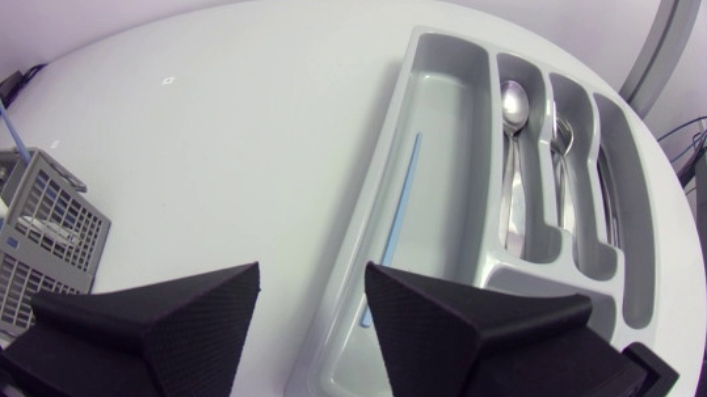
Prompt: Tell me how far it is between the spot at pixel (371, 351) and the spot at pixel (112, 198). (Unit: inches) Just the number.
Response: 11.5

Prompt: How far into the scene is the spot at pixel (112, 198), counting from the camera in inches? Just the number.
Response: 9.4

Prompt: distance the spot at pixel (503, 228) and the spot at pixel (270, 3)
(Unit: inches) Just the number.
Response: 20.6

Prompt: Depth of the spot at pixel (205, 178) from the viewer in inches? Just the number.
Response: 9.9

